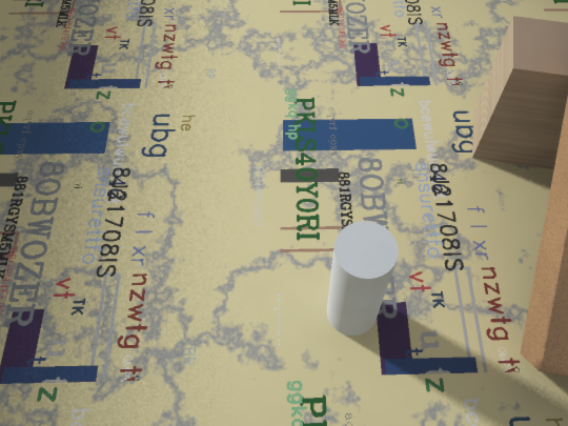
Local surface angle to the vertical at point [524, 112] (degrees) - 0 deg
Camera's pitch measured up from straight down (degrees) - 30 deg
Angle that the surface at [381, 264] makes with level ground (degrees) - 0 deg
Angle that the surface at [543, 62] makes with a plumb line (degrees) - 90 deg
